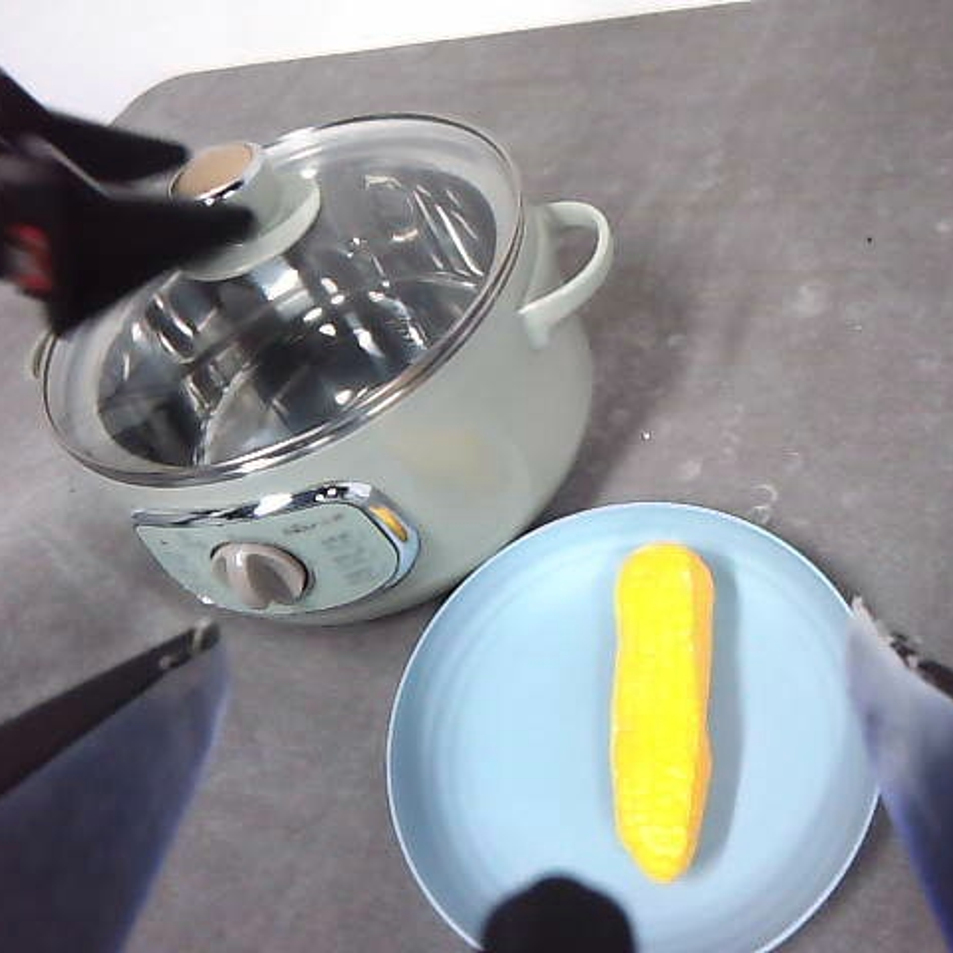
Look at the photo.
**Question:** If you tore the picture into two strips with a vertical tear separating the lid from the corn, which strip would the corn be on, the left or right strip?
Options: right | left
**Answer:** right

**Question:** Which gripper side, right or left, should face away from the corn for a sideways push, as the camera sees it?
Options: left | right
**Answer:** left

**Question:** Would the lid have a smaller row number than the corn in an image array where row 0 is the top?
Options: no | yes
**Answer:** yes

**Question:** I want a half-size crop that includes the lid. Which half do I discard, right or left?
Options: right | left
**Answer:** right

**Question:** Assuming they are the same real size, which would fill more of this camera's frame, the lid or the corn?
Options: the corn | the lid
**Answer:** the corn

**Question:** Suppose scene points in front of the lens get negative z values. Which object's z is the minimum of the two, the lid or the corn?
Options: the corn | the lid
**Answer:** the lid

